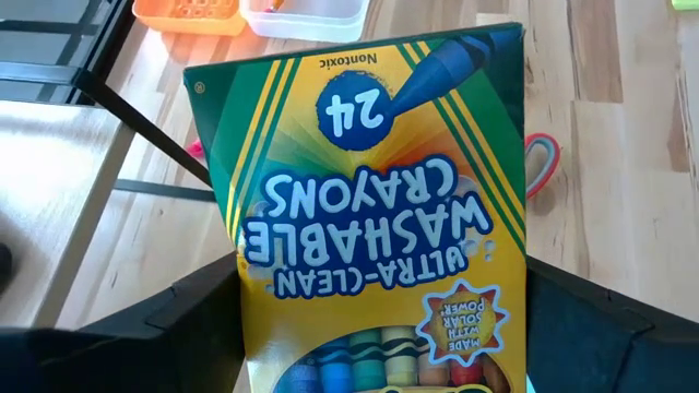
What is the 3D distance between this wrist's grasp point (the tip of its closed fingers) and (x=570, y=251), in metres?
0.238

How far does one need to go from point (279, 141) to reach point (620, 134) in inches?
13.48

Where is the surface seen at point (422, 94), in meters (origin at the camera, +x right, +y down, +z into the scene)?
(0.015, -0.022, 0.074)

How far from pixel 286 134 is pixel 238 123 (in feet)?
0.035

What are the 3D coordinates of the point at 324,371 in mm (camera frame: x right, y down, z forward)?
(-6, 41, 84)

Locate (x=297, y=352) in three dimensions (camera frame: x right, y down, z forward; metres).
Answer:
(-0.013, 0.036, 0.083)

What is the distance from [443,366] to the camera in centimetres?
8.4

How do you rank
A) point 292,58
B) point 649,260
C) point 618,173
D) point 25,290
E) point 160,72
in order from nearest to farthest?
point 292,58
point 25,290
point 649,260
point 618,173
point 160,72

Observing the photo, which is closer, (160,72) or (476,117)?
(476,117)

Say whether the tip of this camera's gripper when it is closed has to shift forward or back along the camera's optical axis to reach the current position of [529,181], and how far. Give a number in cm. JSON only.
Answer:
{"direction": "forward", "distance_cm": 19.1}

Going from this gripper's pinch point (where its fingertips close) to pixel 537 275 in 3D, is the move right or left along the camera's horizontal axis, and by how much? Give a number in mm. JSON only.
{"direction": "right", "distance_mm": 34}

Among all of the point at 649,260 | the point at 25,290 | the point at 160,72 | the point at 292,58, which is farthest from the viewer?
the point at 160,72

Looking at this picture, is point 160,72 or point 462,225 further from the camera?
point 160,72

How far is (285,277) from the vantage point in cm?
8.0

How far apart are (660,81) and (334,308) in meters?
0.391

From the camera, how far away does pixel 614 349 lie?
62 mm

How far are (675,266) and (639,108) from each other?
0.140 metres

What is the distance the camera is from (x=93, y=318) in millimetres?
317

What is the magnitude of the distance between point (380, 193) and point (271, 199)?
0.024 meters

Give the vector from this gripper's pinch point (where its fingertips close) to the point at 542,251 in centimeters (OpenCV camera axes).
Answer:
(14.3, 2.2, 17.3)

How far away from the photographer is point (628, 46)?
0.334 meters

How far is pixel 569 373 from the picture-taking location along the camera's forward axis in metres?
0.073

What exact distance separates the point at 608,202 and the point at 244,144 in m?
0.316

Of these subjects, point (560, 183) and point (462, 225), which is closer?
point (462, 225)

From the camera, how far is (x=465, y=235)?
79mm

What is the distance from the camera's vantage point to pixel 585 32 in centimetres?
34.6

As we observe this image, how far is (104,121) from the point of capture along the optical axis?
0.644 ft
